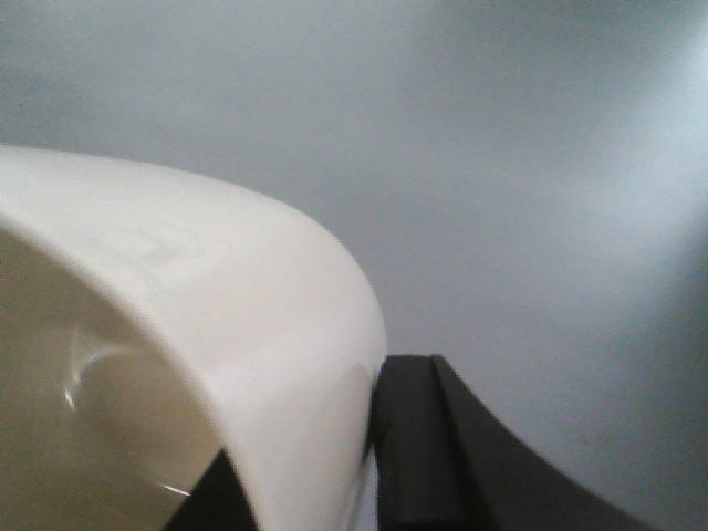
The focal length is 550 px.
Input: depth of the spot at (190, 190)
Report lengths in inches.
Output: 5.4
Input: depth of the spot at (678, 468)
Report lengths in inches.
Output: 42.4
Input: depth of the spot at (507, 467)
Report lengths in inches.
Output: 3.1
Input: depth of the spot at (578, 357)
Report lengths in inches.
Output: 45.9
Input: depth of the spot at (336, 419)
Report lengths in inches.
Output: 3.6
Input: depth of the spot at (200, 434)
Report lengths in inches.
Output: 6.2
